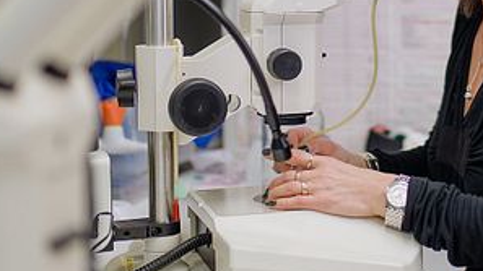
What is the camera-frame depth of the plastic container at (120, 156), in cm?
208.2
